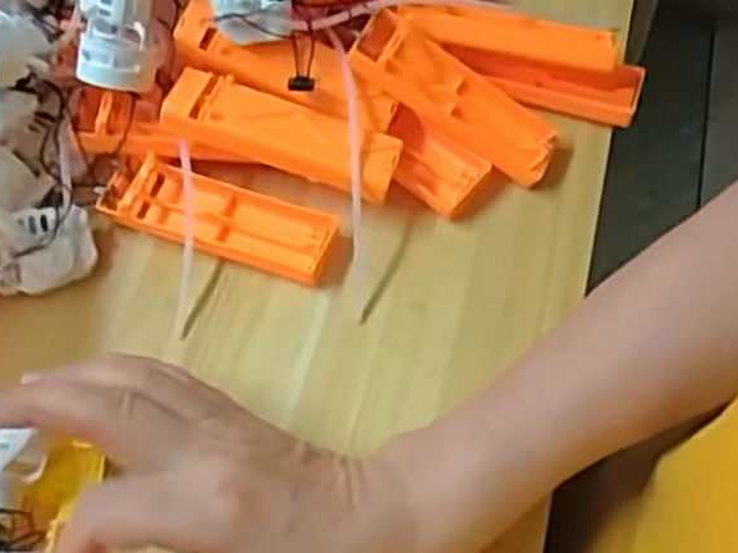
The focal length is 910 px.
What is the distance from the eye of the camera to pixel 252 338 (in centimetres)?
41.6

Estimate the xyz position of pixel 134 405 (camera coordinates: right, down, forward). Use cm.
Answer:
(-8.2, 4.5, 32.8)

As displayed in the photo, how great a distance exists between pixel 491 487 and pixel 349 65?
20.6cm

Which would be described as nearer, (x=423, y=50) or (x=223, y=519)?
(x=223, y=519)

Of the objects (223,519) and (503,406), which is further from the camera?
(503,406)

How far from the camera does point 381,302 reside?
16.53 inches

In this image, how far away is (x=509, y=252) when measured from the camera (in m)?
0.436

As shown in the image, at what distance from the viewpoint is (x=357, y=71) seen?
42.7 centimetres

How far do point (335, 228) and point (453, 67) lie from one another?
10.0 cm

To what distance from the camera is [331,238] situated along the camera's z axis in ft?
1.397

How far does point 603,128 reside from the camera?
459 mm

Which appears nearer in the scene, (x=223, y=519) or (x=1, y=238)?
(x=223, y=519)

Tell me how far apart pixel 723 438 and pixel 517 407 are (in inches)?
2.93

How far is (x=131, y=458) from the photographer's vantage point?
0.322 m

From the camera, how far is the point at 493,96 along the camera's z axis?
44.9cm

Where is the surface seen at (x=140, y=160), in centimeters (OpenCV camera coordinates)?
(-11.0, -5.6, 44.5)

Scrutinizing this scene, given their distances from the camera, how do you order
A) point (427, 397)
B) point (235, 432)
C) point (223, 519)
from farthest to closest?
point (427, 397)
point (235, 432)
point (223, 519)

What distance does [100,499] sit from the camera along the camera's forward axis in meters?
0.316

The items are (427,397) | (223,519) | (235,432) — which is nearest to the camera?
(223,519)

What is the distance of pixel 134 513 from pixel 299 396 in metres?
0.107

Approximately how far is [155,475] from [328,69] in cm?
20.7

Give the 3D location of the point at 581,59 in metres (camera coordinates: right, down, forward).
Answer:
(0.104, -0.106, 0.436)

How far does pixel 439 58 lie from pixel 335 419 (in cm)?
17.9
